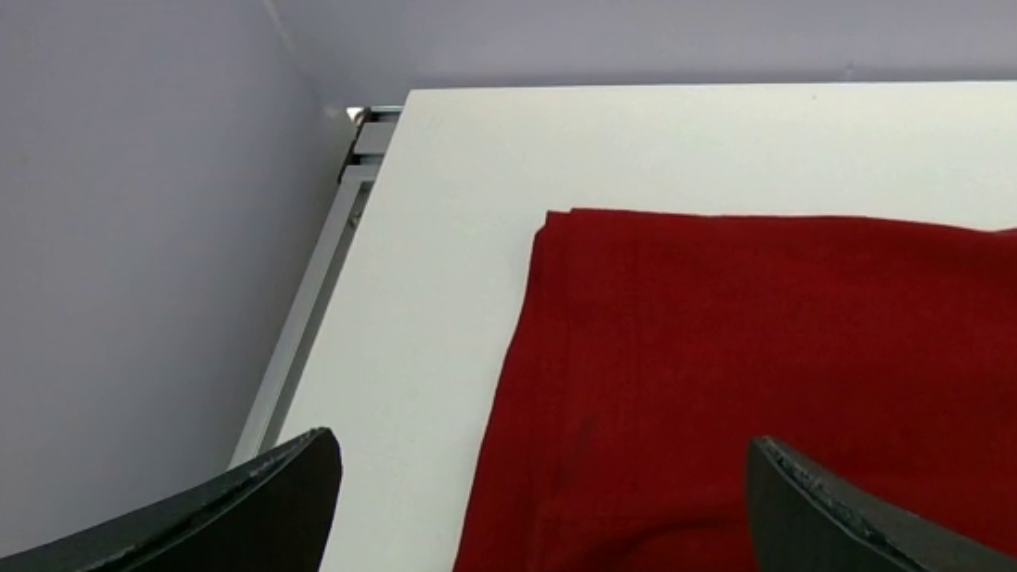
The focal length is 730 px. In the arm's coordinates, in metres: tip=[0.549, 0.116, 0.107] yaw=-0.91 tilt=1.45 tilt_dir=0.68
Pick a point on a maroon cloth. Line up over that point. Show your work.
Maroon cloth: at (971, 376)
Going straight down, the gripper lands at: (588, 557)
Error right in the image ≈ 0.123 m
Error up in the image ≈ 0.057 m
Image right, in the arm's axes = (cos(yaw), sin(yaw)) = (cos(-0.91), sin(-0.91)) = (0.614, -0.790)
Image up, in the arm's axes = (-sin(yaw), cos(yaw)) = (0.790, 0.614)
Move = error right × image right + error up × image up = 0.123 × (0.614, -0.790) + 0.057 × (0.790, 0.614) = (0.121, -0.062) m
Goal = tip + move = (0.549, 0.116) + (0.121, -0.062) = (0.670, 0.054) m
Length of the move = √(0.121² + (-0.062)²) = 0.136 m
Lined up before moving (within 0.02 m)? 0.136 ≥ 0.02, so no
